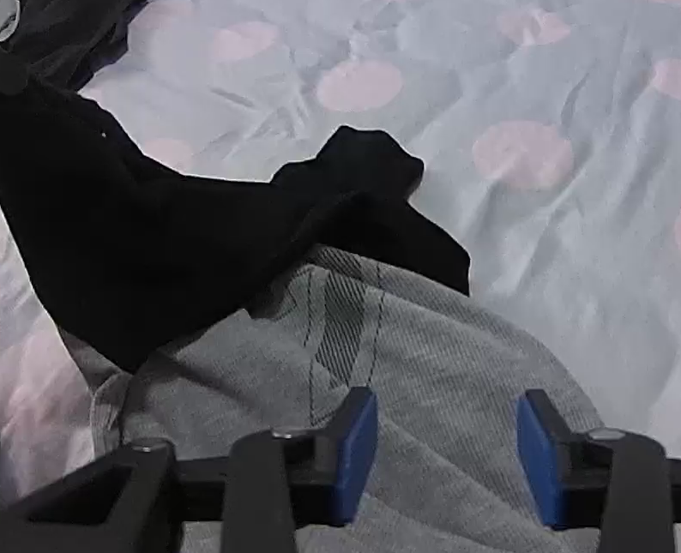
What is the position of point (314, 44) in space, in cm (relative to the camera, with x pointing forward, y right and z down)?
(54.6, -2.7, -20.4)

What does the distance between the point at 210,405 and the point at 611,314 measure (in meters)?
0.211

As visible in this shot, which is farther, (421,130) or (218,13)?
(218,13)

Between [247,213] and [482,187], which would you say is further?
[482,187]

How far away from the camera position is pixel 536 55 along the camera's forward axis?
0.492 m

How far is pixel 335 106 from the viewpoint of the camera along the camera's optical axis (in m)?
0.476

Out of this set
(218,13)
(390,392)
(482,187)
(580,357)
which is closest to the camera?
(390,392)

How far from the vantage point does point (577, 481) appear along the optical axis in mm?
89

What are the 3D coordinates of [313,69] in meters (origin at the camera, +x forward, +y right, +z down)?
(0.516, -0.026, -0.170)

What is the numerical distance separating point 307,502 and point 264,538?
25 millimetres

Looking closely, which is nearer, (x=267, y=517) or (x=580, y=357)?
(x=267, y=517)

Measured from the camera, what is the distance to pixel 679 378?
11.42 inches

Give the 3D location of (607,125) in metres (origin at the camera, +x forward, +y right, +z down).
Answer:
(0.422, 0.188, -0.108)

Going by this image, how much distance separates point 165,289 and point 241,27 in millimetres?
370

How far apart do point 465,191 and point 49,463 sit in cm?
29.4

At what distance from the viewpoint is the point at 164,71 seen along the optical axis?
1.826 ft

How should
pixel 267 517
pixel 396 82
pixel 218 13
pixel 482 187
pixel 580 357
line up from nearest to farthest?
pixel 267 517
pixel 580 357
pixel 482 187
pixel 396 82
pixel 218 13

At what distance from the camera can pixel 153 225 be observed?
0.971 ft

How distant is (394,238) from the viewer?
339 mm

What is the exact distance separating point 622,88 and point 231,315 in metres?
0.341

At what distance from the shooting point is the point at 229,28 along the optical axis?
0.592 meters

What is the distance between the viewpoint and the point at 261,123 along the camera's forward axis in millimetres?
478

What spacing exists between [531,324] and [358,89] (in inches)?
9.91
